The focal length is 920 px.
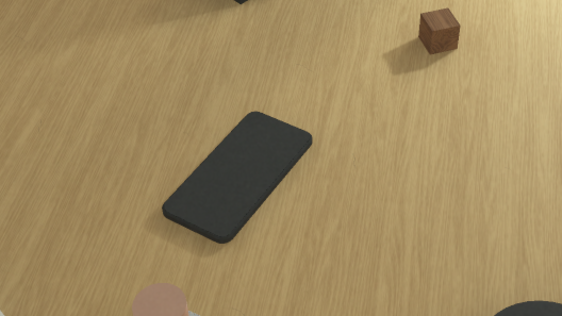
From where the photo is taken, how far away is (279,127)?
0.82m

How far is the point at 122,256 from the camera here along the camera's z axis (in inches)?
29.11

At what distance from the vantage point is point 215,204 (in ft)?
2.50

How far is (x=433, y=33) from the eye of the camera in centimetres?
88.0

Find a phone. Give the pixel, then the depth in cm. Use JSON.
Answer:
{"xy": [236, 177], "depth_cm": 78.4}

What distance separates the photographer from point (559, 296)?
698mm
